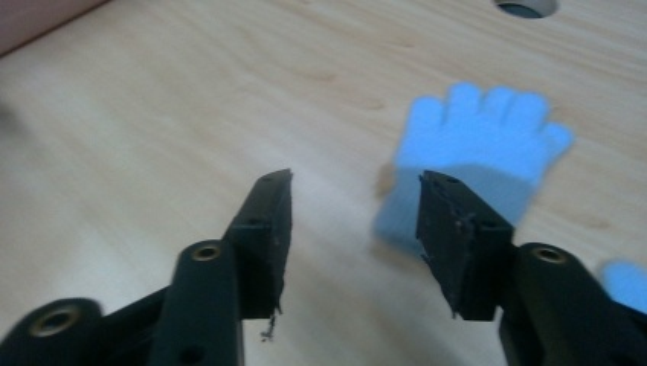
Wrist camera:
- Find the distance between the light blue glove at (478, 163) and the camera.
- The depth is 17.3 cm.
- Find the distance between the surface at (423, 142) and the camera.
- The depth is 18.8 cm.
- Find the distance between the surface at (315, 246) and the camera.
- The depth is 16.7 cm.
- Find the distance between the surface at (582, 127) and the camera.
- The depth is 19.7 cm.
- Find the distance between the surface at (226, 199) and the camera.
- The depth is 18.3 cm.
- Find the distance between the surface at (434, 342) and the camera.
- The depth is 14.2 cm.
